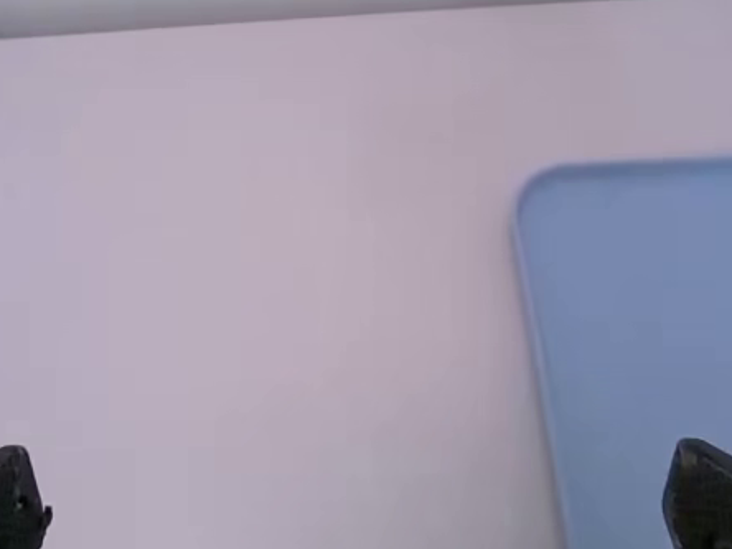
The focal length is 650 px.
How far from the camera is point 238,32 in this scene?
417mm

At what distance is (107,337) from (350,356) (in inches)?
4.77

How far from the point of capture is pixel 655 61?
0.40m

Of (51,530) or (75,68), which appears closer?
(51,530)

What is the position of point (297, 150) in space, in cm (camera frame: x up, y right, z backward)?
(7.2, -4.0, -37.0)

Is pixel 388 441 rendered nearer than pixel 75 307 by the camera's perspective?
Yes

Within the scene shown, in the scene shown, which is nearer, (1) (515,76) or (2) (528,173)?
(2) (528,173)

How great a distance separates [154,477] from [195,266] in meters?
0.11

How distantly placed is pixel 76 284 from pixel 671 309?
30.1cm

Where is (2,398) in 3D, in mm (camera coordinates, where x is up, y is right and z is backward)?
(-59, -174, -306)

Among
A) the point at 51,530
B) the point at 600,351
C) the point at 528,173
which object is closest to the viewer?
the point at 51,530

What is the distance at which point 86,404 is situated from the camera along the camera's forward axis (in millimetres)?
304

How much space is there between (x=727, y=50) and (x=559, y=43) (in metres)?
0.10

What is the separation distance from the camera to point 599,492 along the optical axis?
0.926 feet

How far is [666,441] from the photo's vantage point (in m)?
0.29

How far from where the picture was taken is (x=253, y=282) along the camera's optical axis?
13.07 inches

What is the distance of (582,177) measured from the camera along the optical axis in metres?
0.35

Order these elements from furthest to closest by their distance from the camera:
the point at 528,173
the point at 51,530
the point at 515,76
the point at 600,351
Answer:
the point at 515,76
the point at 528,173
the point at 600,351
the point at 51,530

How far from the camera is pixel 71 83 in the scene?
399mm

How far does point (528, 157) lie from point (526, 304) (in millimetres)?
93

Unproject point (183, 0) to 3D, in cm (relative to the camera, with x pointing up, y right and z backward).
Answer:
(18.7, -12.4, -42.8)

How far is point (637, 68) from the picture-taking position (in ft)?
1.30
